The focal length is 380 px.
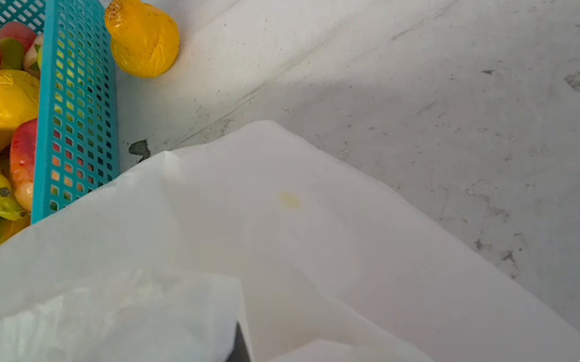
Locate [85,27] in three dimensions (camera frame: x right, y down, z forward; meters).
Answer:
(-0.200, -0.141, 0.324)

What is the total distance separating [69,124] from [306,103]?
18.2 cm

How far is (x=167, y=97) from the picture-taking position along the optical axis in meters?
0.33

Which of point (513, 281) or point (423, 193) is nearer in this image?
point (513, 281)

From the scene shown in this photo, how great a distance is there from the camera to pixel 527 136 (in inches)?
8.90

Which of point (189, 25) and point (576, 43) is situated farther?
point (189, 25)

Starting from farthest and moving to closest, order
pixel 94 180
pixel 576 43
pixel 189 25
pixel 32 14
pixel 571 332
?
pixel 32 14 → pixel 189 25 → pixel 94 180 → pixel 576 43 → pixel 571 332

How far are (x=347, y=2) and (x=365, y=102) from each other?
0.256ft

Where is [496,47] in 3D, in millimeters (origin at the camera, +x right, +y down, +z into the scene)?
(115, -74, 240)

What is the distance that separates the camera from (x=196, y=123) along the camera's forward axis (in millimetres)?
310

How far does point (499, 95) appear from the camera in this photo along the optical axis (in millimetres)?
234

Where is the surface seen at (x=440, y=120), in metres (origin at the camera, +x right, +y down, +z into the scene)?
(0.085, -0.035, 0.242)

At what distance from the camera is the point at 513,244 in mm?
219

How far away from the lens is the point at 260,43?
0.30m

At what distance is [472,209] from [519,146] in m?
0.04

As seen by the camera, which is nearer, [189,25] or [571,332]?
[571,332]

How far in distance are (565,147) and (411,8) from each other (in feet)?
0.38

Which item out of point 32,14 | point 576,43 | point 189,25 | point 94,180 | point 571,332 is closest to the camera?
point 571,332

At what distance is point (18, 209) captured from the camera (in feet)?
0.86

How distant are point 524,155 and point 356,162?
0.08m

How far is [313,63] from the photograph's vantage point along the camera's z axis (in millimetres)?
280

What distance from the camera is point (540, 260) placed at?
214 millimetres

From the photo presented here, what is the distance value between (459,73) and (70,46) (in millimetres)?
298
